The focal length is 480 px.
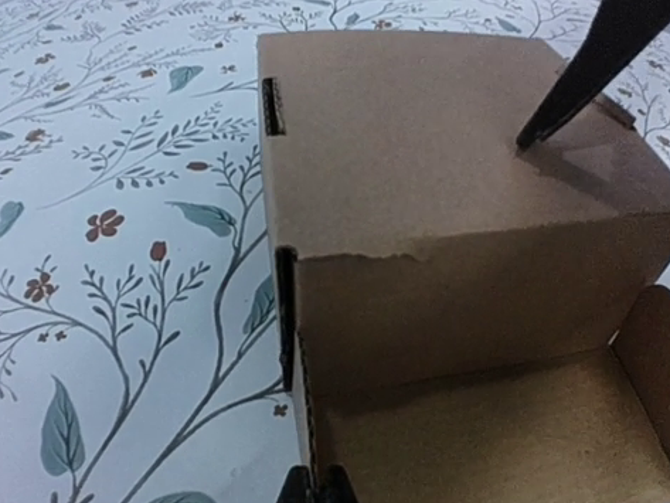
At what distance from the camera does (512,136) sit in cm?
11.5

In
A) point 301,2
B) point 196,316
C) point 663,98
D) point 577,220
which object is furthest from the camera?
point 301,2

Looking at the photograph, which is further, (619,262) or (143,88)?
(143,88)

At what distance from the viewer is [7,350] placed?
0.132 m

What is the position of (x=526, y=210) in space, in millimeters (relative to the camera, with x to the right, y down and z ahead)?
(41, -9, 97)

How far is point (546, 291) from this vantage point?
0.110m

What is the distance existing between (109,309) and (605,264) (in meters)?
0.147

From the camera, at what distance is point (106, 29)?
0.312 m

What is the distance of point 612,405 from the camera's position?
125 mm

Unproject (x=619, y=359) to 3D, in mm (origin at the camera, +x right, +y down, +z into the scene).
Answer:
(92, 35, 135)

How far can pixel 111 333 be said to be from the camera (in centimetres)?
14.0

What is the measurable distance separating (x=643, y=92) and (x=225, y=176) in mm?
291

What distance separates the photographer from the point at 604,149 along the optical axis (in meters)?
0.113

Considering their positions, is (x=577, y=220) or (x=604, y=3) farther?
(x=577, y=220)

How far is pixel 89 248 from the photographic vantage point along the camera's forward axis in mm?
164

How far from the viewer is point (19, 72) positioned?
0.266 metres

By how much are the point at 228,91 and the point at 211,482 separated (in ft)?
0.644

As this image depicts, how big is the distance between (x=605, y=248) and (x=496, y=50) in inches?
3.22

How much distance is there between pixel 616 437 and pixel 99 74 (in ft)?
1.028

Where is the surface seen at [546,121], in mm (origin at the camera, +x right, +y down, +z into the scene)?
(49, -30, 101)

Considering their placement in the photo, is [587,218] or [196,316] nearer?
[587,218]

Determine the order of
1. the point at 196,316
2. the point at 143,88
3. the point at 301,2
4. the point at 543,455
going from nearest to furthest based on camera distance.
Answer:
1. the point at 543,455
2. the point at 196,316
3. the point at 143,88
4. the point at 301,2

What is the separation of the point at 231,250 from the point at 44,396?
81mm
